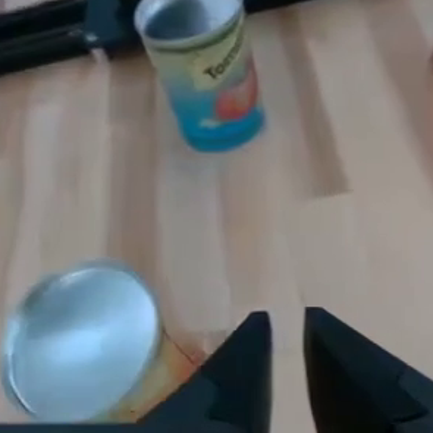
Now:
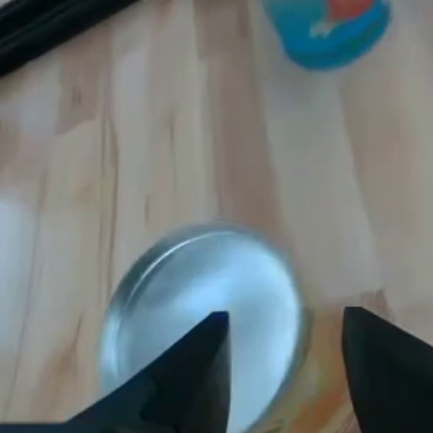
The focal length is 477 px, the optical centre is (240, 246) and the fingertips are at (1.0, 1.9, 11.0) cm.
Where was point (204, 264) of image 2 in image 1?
[93, 292]
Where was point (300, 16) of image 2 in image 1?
[193, 111]
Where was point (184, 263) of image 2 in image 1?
[77, 290]
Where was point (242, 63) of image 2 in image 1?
[146, 134]
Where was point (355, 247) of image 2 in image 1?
[215, 294]
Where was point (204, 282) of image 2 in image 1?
[91, 305]
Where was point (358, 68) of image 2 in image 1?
[235, 156]
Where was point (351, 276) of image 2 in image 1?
[210, 316]
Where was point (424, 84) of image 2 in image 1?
[281, 178]
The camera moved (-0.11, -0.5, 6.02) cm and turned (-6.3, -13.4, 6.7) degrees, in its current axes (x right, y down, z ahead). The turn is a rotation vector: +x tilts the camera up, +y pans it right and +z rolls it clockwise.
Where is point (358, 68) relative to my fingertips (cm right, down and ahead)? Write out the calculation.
Match in image 1: (235, 156)
Lens distortion: small, but the shift is too small to rely on once the turn is undone
Estimated depth ≈ 26.2 cm
Right of the camera = (x - centre x) * depth / focal length = (358 - 240) * 26.2 / 477 = 6.5 cm
Down from the camera = (y - centre y) * depth / focal length = (68 - 246) * 26.2 / 477 = -9.8 cm
Offset = (right, down, depth) - fingertips = (6.5, -9.8, 26.2) - (1.0, 1.9, 11.0) = (5.5, -11.7, 15.2) cm
Would closing now pinch that exact spot? no
